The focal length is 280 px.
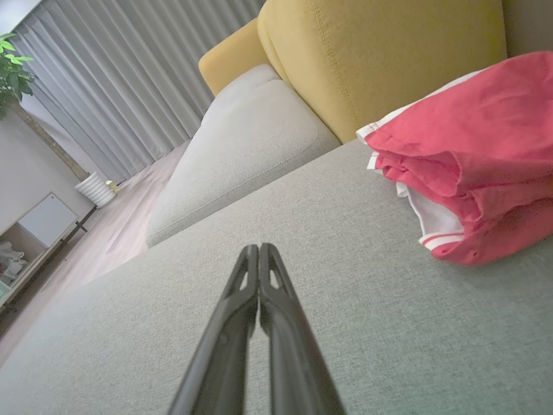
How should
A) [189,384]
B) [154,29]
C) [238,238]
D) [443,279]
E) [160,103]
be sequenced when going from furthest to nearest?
[160,103] → [154,29] → [238,238] → [443,279] → [189,384]

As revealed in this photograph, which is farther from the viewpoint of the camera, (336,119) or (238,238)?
(336,119)

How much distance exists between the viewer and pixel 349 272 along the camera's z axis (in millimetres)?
242

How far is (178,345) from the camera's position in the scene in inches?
10.59

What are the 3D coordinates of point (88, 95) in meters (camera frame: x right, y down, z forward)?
(-2.382, -1.425, 3.506)

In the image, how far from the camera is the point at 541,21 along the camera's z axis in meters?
0.456

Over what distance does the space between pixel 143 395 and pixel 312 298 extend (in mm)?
184

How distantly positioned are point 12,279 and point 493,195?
9.806 ft

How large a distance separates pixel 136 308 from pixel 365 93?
20.38 inches

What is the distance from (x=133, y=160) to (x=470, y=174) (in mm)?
4391

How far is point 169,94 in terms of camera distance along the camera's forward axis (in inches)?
141.40

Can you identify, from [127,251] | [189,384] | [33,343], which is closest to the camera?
[189,384]

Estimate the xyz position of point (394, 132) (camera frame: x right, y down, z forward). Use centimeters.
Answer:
(10.2, -6.5, 25.9)

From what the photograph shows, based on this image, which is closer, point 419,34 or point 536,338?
point 536,338

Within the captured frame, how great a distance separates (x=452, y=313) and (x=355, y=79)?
0.455 m

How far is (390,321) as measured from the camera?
0.196 m

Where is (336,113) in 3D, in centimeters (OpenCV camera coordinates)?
(12.3, -19.3, 61.2)

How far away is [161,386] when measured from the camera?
24.1 cm

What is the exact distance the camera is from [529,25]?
477 millimetres

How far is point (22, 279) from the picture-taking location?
1978mm

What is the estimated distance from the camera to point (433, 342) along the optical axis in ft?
0.573

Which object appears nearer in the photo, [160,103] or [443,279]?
[443,279]

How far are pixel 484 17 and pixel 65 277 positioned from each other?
8.358 feet
